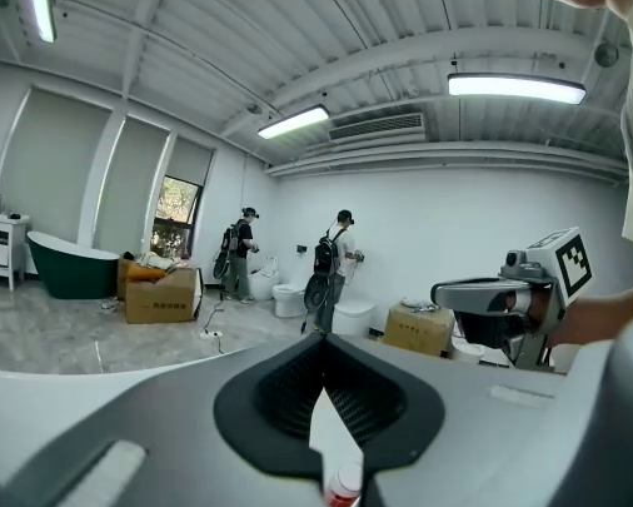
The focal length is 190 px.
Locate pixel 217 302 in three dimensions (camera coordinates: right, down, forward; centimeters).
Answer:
(-152.1, 75.2, 267.0)

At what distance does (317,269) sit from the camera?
222.6 centimetres

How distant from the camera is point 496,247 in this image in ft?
5.595

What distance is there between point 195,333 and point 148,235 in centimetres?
181.4

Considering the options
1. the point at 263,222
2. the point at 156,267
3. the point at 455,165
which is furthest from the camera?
the point at 263,222

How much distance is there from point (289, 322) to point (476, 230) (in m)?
2.673

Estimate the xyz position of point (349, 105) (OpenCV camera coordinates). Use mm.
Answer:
(387, -1756, 1875)

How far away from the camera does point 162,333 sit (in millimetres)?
1492

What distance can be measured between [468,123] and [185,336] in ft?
12.750

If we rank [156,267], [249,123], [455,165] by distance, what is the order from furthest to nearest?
[249,123] → [455,165] → [156,267]

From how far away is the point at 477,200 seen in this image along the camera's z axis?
185.1 centimetres

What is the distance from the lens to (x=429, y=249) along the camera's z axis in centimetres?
217.1

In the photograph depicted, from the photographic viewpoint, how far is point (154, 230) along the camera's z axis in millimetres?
2577

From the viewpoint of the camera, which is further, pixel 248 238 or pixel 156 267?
pixel 248 238

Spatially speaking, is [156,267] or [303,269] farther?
[303,269]

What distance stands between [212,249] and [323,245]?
219.3 centimetres

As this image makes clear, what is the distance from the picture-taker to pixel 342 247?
218.4 cm

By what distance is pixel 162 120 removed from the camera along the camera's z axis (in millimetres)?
2089

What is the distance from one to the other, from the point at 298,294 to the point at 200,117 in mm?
3183

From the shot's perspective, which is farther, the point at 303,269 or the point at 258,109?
the point at 303,269

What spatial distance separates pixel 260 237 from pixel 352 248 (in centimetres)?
222.6

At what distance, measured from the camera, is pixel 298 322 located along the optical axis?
2.575 meters

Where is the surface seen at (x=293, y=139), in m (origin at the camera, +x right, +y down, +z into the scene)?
(-0.390, -1.883, 2.823)
